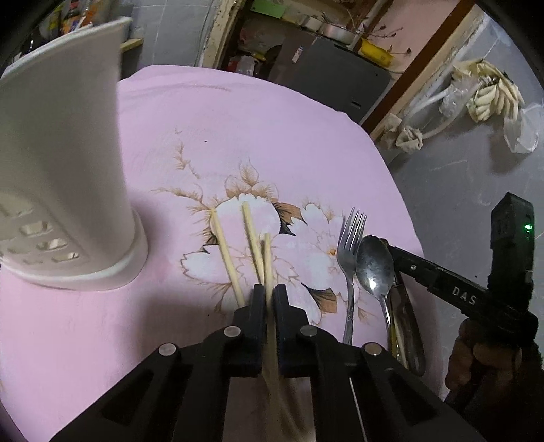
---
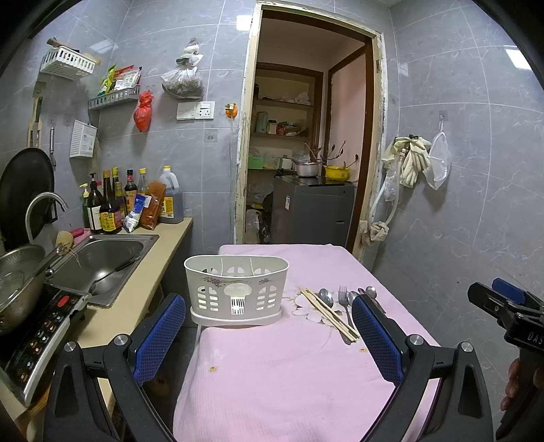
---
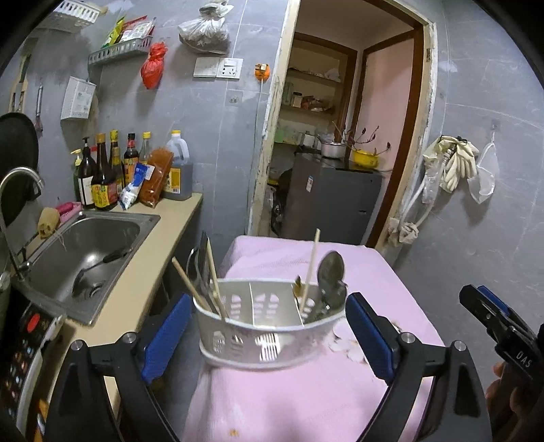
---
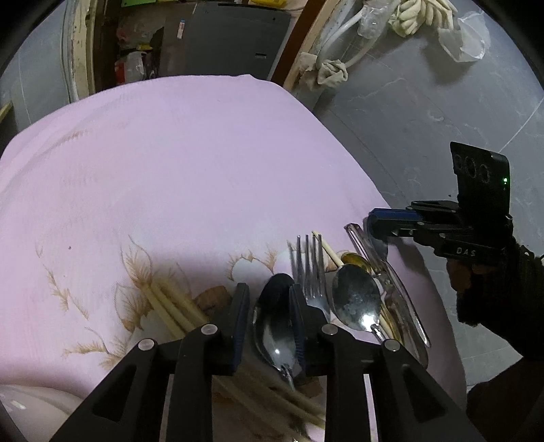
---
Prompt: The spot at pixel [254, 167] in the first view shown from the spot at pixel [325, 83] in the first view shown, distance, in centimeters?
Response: Going straight from the spot at pixel [254, 167] in the first view shown to the spot at pixel [325, 83] in the first view shown covers 100.0cm.

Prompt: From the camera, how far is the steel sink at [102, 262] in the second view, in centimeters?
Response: The distance between the lens and the steel sink at [102, 262] in the second view is 65.6cm.

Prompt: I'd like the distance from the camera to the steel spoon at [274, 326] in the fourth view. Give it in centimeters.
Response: The steel spoon at [274, 326] in the fourth view appears at a camera distance of 11.0cm.

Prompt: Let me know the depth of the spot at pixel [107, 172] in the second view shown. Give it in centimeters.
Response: The camera is separated from the spot at pixel [107, 172] in the second view shown by 62.7cm.

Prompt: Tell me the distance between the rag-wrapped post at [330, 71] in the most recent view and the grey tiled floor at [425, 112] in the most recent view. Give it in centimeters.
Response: The actual distance between the rag-wrapped post at [330, 71] in the most recent view and the grey tiled floor at [425, 112] in the most recent view is close to 31.2cm.

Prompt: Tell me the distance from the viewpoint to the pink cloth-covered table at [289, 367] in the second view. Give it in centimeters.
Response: The pink cloth-covered table at [289, 367] in the second view appears at a camera distance of 30.1cm.

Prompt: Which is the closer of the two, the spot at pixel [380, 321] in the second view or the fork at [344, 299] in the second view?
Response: In the comparison between the spot at pixel [380, 321] in the second view and the fork at [344, 299] in the second view, the closer to the camera is the spot at pixel [380, 321] in the second view.

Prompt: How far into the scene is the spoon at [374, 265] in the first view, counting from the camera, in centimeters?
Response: The camera sees the spoon at [374, 265] in the first view at a depth of 17.0cm.

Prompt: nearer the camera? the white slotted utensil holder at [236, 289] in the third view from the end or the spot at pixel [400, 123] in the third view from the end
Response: Between the white slotted utensil holder at [236, 289] in the third view from the end and the spot at pixel [400, 123] in the third view from the end, the one more in the foreground is the white slotted utensil holder at [236, 289] in the third view from the end.

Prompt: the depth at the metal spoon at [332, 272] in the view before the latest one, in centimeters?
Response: Measured from the camera, the metal spoon at [332, 272] in the view before the latest one is 24.9cm away.

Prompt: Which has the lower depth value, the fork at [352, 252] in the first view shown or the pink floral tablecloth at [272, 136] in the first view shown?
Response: In the depth comparison of the fork at [352, 252] in the first view shown and the pink floral tablecloth at [272, 136] in the first view shown, the closer one is the fork.

